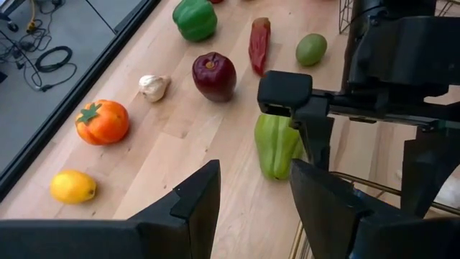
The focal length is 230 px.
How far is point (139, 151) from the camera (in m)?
0.400
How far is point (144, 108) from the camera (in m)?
0.443
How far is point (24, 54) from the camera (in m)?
2.026
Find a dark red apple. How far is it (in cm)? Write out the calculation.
Position in the image: (213, 70)
Endpoints: (214, 52), (214, 101)
Span in pixels = 101 − 52 = 49 px
Real span ≈ 7.8 cm
Distance = focal length × real span / span in pixels = 230 × 7.8 / 49 = 36.6 cm
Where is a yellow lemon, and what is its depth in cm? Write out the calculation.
Position in the image: (72, 188)
Endpoints: (69, 204), (76, 170)
Span in pixels = √((76 − 69)² + (204 − 170)²) = 35 px
Real span ≈ 4.9 cm
Distance = focal length × real span / span in pixels = 230 × 4.9 / 35 = 32.2 cm
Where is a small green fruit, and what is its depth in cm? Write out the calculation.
Position in the image: (312, 47)
Endpoints: (298, 62), (324, 36)
Span in pixels = √((324 − 298)² + (62 − 36)²) = 37 px
Real span ≈ 6.0 cm
Distance = focal length × real span / span in pixels = 230 × 6.0 / 37 = 37.3 cm
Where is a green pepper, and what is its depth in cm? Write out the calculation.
Position in the image: (194, 14)
Endpoints: (173, 20), (216, 20)
Span in pixels = 216 − 173 = 43 px
Real span ≈ 8.6 cm
Distance = focal length × real span / span in pixels = 230 × 8.6 / 43 = 46.0 cm
